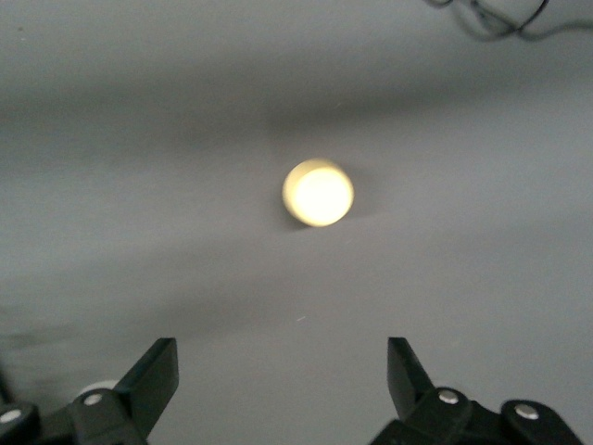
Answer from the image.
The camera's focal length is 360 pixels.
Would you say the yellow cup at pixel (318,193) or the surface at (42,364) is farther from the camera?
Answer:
The surface at (42,364).
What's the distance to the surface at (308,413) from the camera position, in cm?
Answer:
49.3 centimeters.
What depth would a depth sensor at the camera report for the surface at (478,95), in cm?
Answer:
43.3 centimeters.
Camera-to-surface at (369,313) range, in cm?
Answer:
47.3 centimeters.
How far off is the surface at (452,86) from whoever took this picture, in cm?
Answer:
42.9 centimeters.
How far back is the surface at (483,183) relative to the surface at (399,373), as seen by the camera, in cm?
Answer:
32.3 centimeters.
